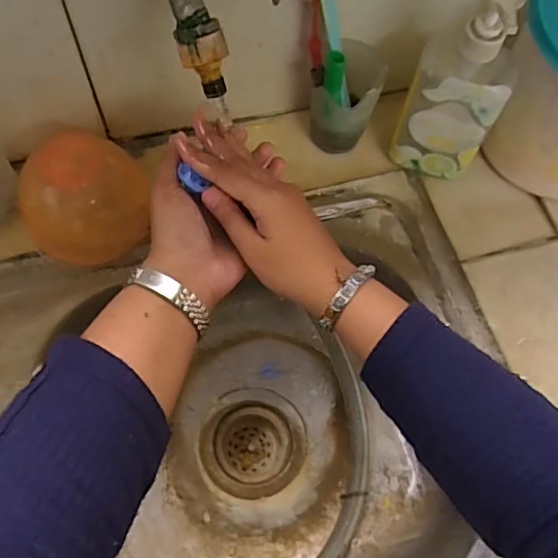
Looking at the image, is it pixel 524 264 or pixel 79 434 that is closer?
pixel 79 434

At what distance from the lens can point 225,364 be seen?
1.965 feet

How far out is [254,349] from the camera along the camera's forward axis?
0.610 metres

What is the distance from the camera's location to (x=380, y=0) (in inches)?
20.03

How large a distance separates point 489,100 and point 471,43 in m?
0.049

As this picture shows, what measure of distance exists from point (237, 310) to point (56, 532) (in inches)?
14.79

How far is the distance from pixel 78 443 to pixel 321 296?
17.5 cm

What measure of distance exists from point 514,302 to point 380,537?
0.251 metres

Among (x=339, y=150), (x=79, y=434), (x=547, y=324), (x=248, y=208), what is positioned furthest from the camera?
(x=339, y=150)

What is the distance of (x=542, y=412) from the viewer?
344mm

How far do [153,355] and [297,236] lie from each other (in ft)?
0.397

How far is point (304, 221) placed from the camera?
379mm

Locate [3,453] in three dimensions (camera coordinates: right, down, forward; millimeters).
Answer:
(-133, 84, 272)

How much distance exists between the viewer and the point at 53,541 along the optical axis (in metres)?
0.255

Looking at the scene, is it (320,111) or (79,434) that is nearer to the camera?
(79,434)

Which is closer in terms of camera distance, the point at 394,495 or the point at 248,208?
the point at 248,208

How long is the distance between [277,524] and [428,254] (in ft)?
0.969

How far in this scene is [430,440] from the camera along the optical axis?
35.7 cm

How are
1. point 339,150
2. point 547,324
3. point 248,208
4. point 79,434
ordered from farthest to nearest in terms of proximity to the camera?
point 339,150, point 547,324, point 248,208, point 79,434

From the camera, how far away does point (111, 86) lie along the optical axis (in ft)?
1.645

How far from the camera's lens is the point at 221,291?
1.273ft

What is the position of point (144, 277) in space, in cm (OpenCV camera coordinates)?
(-8.5, -0.1, 35.7)

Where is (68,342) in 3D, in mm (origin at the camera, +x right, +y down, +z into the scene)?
(-124, 37, 331)
